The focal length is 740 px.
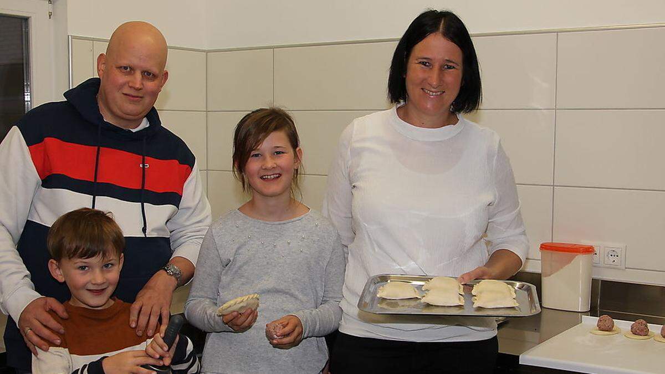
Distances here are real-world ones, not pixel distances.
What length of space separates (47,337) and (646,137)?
1.69 metres

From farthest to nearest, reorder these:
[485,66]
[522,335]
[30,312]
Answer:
[485,66] > [522,335] > [30,312]

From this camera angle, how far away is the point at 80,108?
5.79ft

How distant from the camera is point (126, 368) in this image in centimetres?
148

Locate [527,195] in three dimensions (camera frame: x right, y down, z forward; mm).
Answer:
(614, 28, 2328)

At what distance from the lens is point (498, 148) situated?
5.61ft

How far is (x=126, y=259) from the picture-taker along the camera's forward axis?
177 cm

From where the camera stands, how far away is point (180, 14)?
2848 mm

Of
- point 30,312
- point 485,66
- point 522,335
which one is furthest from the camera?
point 485,66

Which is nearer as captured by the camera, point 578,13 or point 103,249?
point 103,249

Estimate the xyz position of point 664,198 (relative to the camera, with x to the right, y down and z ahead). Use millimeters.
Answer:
(958, 34, 2141)

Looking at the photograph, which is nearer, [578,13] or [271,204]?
[271,204]

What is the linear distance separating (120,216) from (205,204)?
269mm

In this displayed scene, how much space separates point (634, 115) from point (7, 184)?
67.0 inches

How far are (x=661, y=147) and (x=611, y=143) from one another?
14 cm

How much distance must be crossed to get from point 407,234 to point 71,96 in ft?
2.86

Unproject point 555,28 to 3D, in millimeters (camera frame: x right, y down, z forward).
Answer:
(681, -484, 2262)

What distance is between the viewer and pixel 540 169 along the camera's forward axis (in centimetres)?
230

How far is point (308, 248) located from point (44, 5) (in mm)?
1367

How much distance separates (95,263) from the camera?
5.23ft

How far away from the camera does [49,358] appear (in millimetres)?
1542

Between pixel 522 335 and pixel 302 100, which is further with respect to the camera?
pixel 302 100

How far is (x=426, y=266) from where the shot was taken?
1624mm
